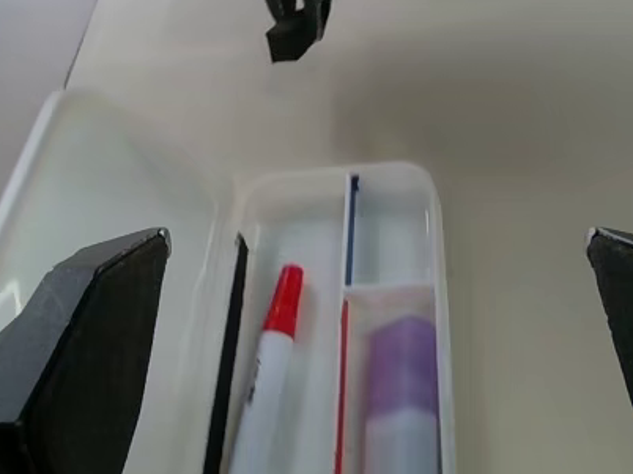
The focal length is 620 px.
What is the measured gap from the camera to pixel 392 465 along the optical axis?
210 mm

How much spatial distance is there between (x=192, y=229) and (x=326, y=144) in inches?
3.31

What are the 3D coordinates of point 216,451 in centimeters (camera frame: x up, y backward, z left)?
(-7.8, -22.8, 3.6)

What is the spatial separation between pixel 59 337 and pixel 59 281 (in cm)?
1.1

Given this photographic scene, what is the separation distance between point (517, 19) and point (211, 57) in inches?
6.99

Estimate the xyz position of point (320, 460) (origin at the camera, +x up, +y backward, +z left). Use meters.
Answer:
(-0.079, -0.222, -0.001)

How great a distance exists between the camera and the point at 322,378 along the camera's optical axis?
23.9 centimetres

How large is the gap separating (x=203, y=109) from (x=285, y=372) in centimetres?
17.1

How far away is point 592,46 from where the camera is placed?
1.006 feet

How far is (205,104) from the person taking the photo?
1.146 ft

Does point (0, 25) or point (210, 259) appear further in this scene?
point (0, 25)

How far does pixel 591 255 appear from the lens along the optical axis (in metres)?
0.100

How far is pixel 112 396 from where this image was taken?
7.9 cm

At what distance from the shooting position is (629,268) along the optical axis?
8.8 centimetres

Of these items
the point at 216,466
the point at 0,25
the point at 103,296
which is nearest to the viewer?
the point at 103,296

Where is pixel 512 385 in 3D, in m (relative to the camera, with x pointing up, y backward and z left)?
(-0.054, -0.226, -0.071)

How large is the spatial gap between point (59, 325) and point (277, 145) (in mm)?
254

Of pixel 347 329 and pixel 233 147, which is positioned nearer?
pixel 347 329

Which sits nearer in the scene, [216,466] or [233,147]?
[216,466]

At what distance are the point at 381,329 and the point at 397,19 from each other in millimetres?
198

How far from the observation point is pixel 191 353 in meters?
0.242

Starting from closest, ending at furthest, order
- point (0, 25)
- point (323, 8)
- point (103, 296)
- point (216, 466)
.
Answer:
point (103, 296) < point (216, 466) < point (323, 8) < point (0, 25)

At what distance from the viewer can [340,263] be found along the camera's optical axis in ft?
0.867
